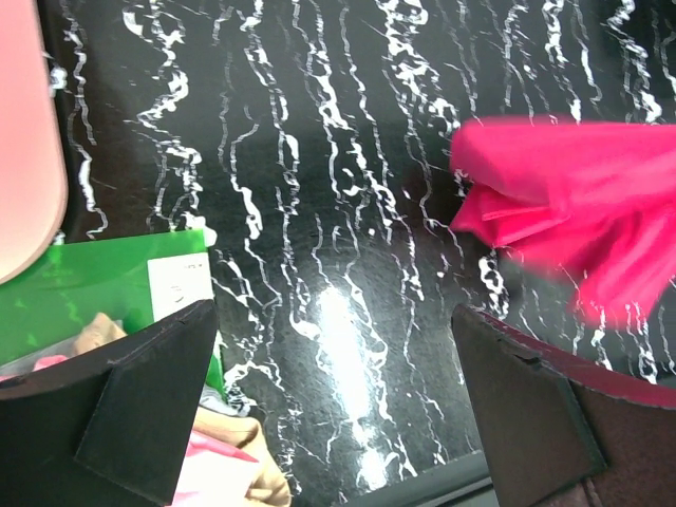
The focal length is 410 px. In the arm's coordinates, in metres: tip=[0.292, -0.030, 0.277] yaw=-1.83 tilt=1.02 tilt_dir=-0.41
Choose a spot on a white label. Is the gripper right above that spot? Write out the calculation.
White label: at (182, 277)
Spot straight below the gripper: (272, 311)
Offset right in the picture: about -0.084 m
Offset up in the picture: about 0.031 m
Picture right, in the arm's axes = (cos(yaw), sin(yaw)) = (cos(-1.83), sin(-1.83)) = (-0.256, -0.967)
Picture up, in the arm's axes = (-sin(yaw), cos(yaw)) = (0.967, -0.256)
Move = offset right * picture right + offset up * picture up = -0.084 * (-0.256, -0.967) + 0.031 * (0.967, -0.256) = (0.051, 0.073) m
New position = tip + move = (0.292, -0.030) + (0.051, 0.073) = (0.343, 0.043) m
Distance to move = sqrt(0.051^2 + 0.073^2) = 0.089 m
Lined up (within 0.02 m)? 0.089 >= 0.02, so no
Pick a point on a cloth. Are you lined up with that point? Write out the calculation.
Cloth: at (578, 203)
Spot straight below the gripper: (272, 311)
Offset right in the picture: about 0.180 m
Offset up in the picture: about 0.071 m
Picture right, in the arm's axes = (cos(yaw), sin(yaw)) = (cos(-1.83), sin(-1.83)) = (-0.256, -0.967)
Picture up, in the arm's axes = (-sin(yaw), cos(yaw)) = (0.967, -0.256)
Move = offset right * picture right + offset up * picture up = 0.180 * (-0.256, -0.967) + 0.071 * (0.967, -0.256) = (0.023, -0.192) m
New position = tip + move = (0.292, -0.030) + (0.023, -0.192) = (0.315, -0.222) m
Distance to move = sqrt(0.023^2 + (-0.192)^2) = 0.193 m
Lined up (within 0.02 m)? 0.193 >= 0.02, so no
